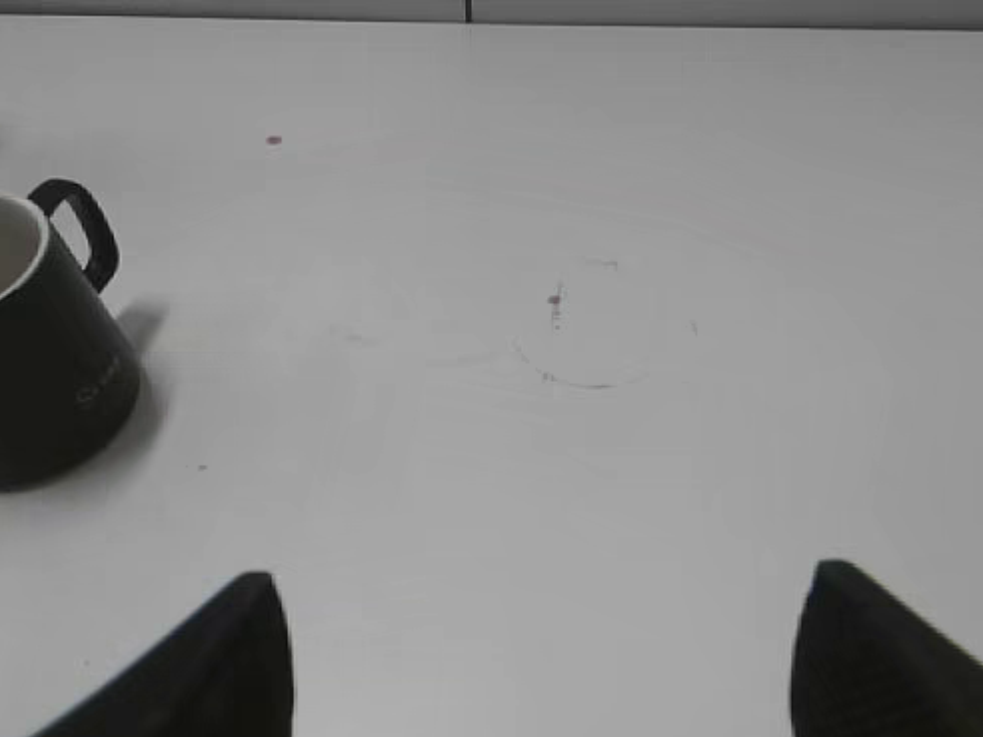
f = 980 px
fingertip advance needed to reach the mug	245 millimetres
left or right from the jaws to the mug	Left
